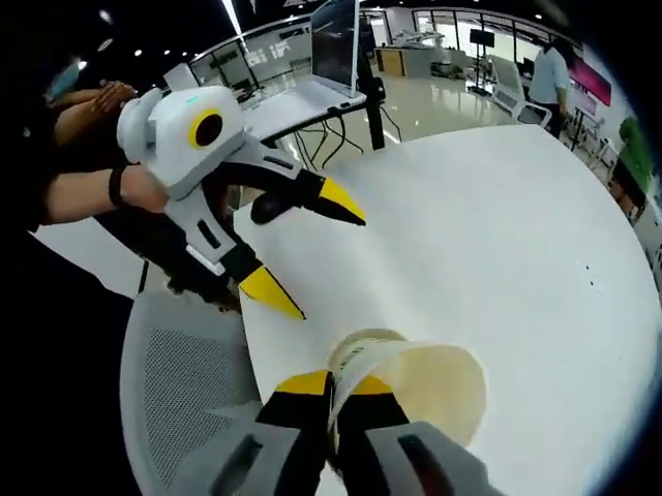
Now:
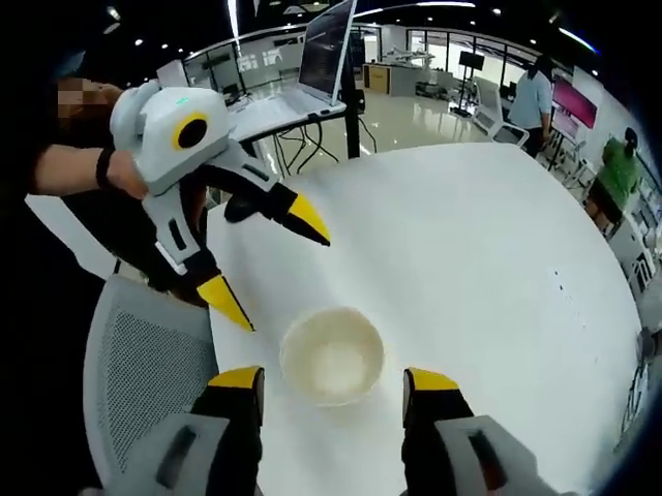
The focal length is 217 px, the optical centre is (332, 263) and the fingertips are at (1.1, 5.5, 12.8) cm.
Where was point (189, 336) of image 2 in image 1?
[222, 343]
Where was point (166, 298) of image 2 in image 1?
[197, 308]
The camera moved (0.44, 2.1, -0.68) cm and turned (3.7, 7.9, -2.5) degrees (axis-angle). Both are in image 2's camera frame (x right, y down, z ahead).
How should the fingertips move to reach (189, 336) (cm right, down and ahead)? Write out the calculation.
In image 1: (222, 343)
Lens distortion: too large to triangulate
Depth by eye ≈ 25.5 cm
Right of the camera ≈ -20.9 cm
Down from the camera ≈ 10.7 cm
Offset = (right, down, depth) - fingertips = (-20.9, 10.7, 25.5) - (1.1, 5.5, 12.8) = (-22.0, 5.2, 12.7) cm
If I closed now, would that point be between the fingertips? no
